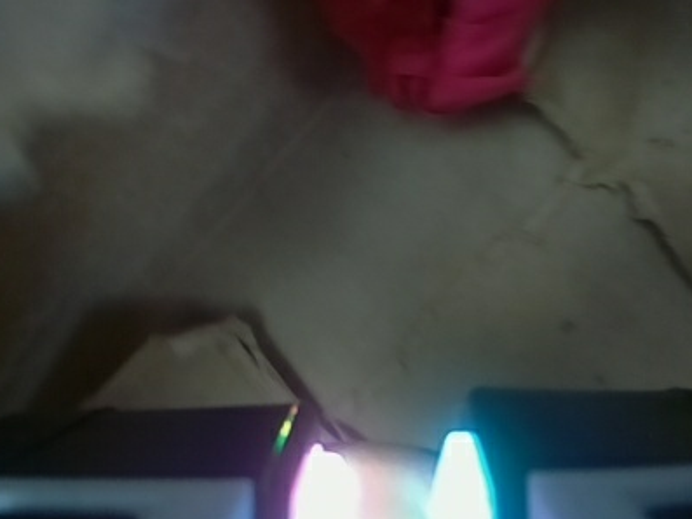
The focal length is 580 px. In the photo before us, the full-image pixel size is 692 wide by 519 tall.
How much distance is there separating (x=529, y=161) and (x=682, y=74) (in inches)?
1.97

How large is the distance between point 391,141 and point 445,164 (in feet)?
0.058

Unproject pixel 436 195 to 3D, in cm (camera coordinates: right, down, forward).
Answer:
(2.7, -1.9, 17.2)

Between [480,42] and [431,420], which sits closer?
[480,42]

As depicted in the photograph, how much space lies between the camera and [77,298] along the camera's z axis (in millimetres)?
177

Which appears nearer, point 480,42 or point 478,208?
point 480,42

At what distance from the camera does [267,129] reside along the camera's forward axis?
0.563 ft

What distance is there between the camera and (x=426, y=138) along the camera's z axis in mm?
171

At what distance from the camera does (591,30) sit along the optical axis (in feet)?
0.500

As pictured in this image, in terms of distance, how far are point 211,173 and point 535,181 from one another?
3.81 inches

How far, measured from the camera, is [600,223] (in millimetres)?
167

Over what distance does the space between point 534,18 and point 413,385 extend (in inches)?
4.33

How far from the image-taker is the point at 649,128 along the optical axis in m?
0.161

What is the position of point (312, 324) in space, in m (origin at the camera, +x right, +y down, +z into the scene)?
(-0.010, 0.020, 0.180)

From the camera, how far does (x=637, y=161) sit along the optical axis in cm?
16.3

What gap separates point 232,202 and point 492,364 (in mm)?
93

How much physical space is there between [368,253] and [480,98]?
0.212ft

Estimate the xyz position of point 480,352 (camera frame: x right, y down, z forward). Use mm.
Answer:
(41, 29, 175)

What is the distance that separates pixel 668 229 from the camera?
0.163 meters

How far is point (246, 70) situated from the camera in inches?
6.36
